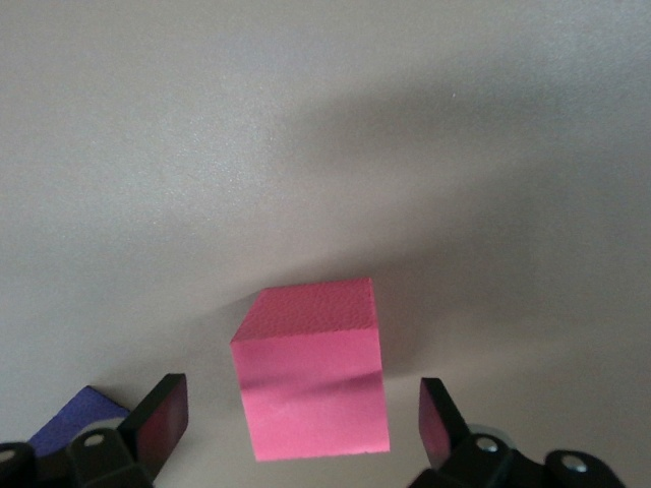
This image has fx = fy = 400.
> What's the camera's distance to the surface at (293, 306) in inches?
About 7.2 inches.
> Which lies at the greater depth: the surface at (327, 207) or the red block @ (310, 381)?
The surface at (327, 207) is deeper.
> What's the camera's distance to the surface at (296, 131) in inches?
7.6 inches from the camera.
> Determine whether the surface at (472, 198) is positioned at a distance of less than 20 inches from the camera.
Yes.
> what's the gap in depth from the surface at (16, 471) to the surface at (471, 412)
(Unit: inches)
Looks like 5.4 inches.
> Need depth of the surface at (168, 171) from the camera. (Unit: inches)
I'd estimate 7.9 inches.
